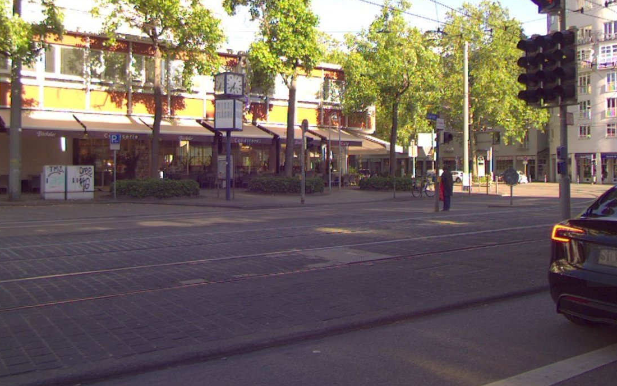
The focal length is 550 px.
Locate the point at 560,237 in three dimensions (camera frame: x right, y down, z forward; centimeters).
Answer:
(205, 34, 473)

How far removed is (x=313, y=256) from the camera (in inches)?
332

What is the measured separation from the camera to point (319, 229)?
11880 millimetres

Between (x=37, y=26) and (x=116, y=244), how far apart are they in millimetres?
13757

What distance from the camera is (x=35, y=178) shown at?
2580cm

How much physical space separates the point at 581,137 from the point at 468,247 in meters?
64.4

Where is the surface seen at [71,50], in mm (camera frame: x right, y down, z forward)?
(-12727, -7335, 28333)

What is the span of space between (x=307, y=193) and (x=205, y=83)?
31.8ft

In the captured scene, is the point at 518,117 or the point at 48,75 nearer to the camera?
the point at 48,75

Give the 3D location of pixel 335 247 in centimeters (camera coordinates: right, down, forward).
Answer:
(42, 86, 927)

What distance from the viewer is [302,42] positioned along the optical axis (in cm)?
2868

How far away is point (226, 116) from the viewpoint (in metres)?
23.6

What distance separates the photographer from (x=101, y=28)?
26999mm

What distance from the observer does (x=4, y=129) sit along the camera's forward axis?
26417 millimetres

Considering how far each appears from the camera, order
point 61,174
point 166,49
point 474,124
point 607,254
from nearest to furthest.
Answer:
1. point 607,254
2. point 61,174
3. point 166,49
4. point 474,124

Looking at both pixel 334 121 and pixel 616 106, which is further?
pixel 616 106

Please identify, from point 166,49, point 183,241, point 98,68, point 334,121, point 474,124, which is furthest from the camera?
point 474,124

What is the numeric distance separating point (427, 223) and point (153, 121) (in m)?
16.2

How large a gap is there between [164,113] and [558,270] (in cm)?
2769

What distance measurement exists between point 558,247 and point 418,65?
30.2m

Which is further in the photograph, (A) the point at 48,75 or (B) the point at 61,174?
(A) the point at 48,75

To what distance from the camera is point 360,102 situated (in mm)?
40300

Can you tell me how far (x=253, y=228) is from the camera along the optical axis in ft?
38.1
